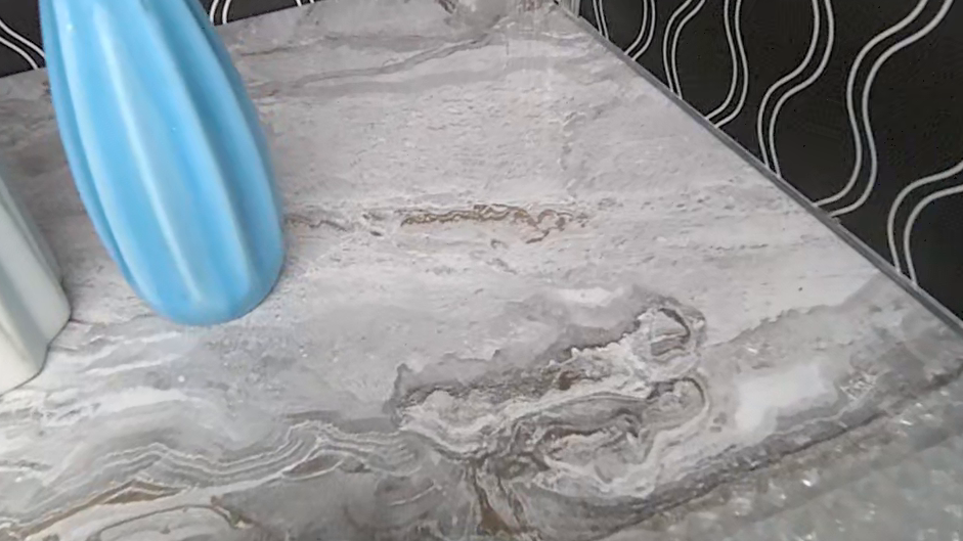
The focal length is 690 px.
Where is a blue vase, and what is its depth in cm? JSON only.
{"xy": [146, 113], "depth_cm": 18.1}
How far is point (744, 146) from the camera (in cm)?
35.0
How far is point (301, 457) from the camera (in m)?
0.203
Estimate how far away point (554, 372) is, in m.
0.218
